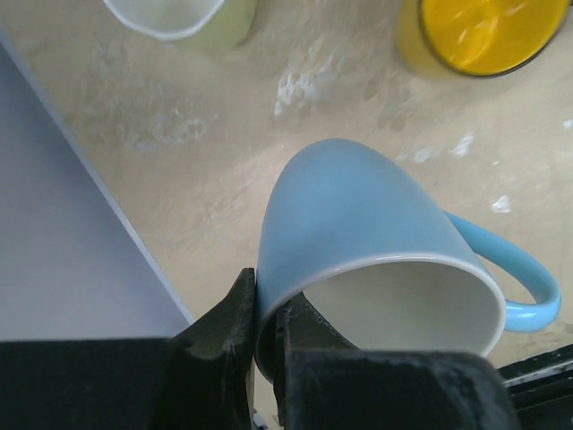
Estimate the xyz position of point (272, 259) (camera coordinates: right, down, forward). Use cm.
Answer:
(-0.6, 1.4, 11.6)

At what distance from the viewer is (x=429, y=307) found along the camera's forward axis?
0.487 ft

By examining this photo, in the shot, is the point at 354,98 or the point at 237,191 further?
the point at 237,191

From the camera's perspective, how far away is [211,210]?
34.9 centimetres

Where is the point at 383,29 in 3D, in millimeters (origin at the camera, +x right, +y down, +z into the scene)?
(77, -157, 287)

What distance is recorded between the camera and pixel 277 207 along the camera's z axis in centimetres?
14.0

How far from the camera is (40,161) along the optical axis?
0.327 metres

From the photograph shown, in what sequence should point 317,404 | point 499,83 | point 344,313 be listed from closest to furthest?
point 317,404
point 344,313
point 499,83

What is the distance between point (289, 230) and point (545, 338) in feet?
1.267

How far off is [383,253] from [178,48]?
0.291 metres

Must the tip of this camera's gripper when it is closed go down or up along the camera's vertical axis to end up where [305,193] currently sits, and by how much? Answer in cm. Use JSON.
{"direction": "up", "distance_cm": 3.4}

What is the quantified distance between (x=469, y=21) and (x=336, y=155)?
22.4 cm

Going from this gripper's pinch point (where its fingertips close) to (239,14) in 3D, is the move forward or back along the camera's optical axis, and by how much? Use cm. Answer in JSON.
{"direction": "forward", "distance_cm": 8.2}

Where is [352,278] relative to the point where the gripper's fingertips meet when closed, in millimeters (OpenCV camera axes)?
(39, 5, 28)

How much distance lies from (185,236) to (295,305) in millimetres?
282

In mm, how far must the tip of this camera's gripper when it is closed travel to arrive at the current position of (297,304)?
48

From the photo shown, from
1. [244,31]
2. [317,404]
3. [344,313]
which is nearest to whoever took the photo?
[317,404]

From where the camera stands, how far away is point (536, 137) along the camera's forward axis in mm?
304

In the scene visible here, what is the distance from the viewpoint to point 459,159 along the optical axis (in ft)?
1.033

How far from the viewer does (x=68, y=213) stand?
33.3 centimetres

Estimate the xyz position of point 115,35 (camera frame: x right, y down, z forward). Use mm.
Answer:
(-155, -161, 304)

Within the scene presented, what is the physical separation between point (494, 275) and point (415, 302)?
24.7 centimetres

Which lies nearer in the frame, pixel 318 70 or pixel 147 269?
pixel 318 70

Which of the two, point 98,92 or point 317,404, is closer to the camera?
point 317,404

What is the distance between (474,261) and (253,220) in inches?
10.42

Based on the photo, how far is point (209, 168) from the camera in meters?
0.335

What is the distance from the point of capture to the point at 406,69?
0.969 ft
